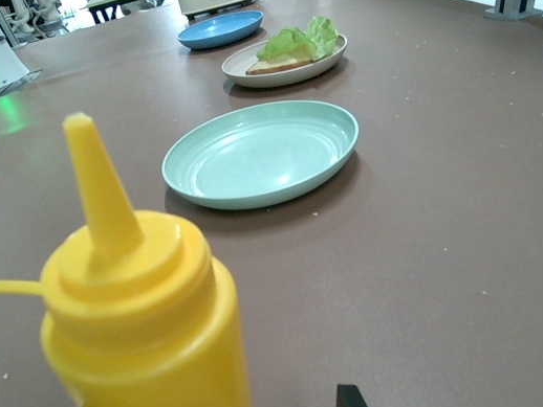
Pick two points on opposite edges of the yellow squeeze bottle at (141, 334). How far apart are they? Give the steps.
Physical size ≈ 4.7 cm
Edge pixels: (77, 404), (213, 257)
Apparent size = √((213 − 77)² + (404 − 257)²) = 200 px
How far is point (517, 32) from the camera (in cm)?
56.3
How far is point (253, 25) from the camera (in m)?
0.860
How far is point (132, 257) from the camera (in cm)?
8.3
